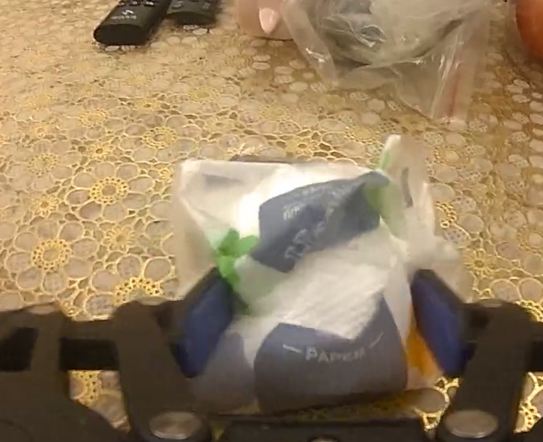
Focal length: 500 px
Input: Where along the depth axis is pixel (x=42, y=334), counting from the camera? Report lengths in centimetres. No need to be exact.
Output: 8
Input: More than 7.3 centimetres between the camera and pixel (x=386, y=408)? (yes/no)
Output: Yes.
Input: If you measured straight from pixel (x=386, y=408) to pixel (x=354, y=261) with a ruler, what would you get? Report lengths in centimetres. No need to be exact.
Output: 6
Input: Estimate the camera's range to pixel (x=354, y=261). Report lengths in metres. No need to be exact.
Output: 0.12
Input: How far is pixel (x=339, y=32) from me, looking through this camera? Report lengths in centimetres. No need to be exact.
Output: 28
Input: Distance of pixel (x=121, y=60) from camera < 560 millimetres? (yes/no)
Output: Yes.
